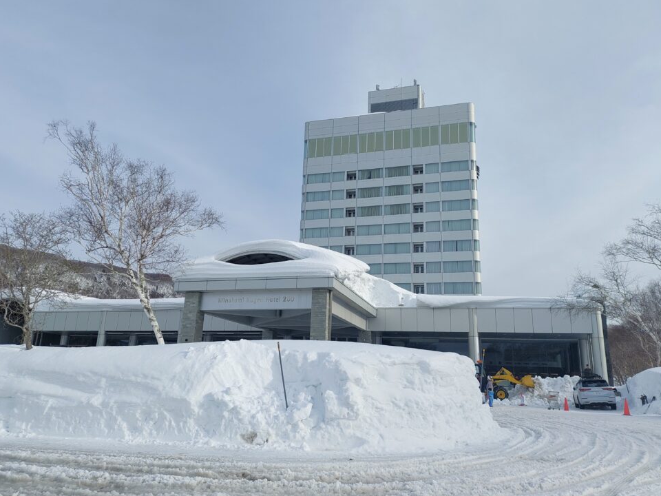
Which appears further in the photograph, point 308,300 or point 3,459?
point 308,300

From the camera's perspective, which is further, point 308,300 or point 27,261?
point 308,300

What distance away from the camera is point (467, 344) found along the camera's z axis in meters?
32.8

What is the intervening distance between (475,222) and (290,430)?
55.5 metres

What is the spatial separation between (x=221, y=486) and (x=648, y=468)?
637 cm

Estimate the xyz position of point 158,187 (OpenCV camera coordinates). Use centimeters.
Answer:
(-721, -255, 2047)

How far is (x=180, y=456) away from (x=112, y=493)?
246cm

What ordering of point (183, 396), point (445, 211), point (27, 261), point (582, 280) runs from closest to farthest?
point (183, 396)
point (27, 261)
point (582, 280)
point (445, 211)

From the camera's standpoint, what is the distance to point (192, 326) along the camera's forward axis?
2266 cm

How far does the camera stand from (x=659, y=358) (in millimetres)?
34284

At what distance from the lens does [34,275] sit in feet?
57.4

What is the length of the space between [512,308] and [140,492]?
28.6 m

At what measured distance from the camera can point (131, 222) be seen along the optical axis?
1969 centimetres

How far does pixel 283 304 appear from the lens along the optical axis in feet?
73.3

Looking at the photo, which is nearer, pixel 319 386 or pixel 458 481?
pixel 458 481

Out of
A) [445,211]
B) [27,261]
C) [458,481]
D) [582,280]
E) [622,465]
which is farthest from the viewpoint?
[445,211]

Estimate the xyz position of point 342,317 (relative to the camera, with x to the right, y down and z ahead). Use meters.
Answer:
(0.61, 3.51, 24.84)

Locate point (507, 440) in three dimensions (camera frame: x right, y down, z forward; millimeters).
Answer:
(3805, 4148, 10575)

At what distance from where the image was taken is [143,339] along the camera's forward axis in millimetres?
35984

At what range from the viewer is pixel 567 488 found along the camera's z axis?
6040mm

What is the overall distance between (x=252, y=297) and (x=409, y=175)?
4701 cm

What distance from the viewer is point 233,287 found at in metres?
22.3

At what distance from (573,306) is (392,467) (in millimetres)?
24895
